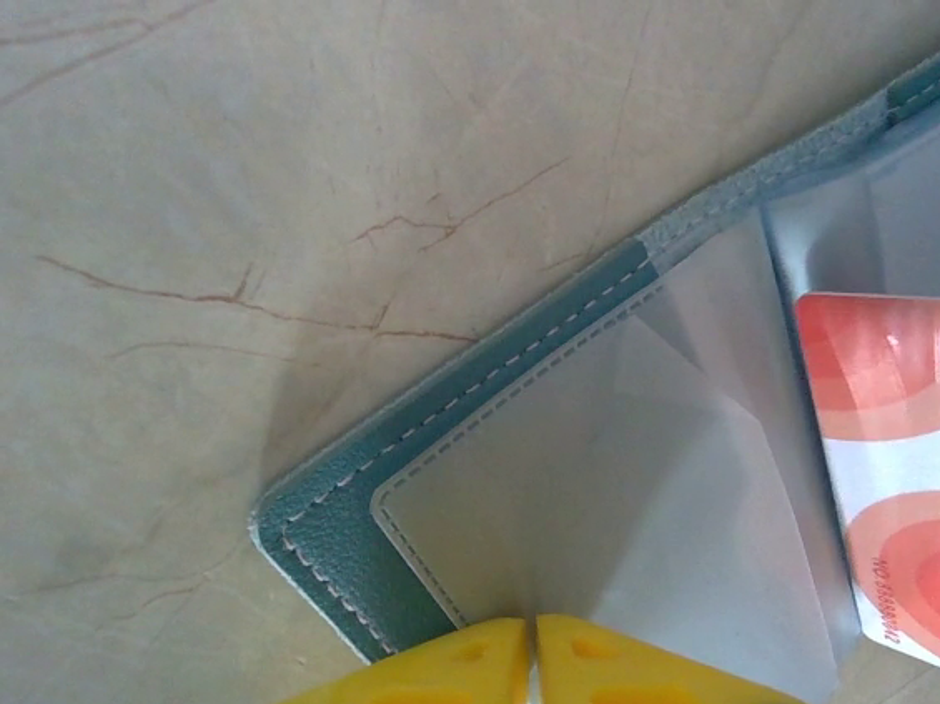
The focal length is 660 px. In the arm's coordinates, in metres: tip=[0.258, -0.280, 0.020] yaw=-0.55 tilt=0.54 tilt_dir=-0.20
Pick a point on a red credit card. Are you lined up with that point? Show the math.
Red credit card: at (934, 551)
Where the gripper would land: (516, 634)
Gap right in the picture ≈ 0.058 m
Gap up in the picture ≈ 0.010 m
Picture right, in the arm's axes = (cos(yaw), sin(yaw)) = (cos(-0.55), sin(-0.55)) = (0.853, -0.523)
Picture up, in the arm's axes = (-sin(yaw), cos(yaw)) = (0.523, 0.853)
Move = gap right × picture right + gap up × picture up = 0.058 × (0.853, -0.523) + 0.010 × (0.523, 0.853) = (0.055, -0.022) m
New position = tip + move = (0.258, -0.280) + (0.055, -0.022) = (0.313, -0.302) m
Distance to move = √(0.055² + (-0.022)²) = 0.059 m
Lined up (within 0.02 m)? 0.059 ≥ 0.02, so no
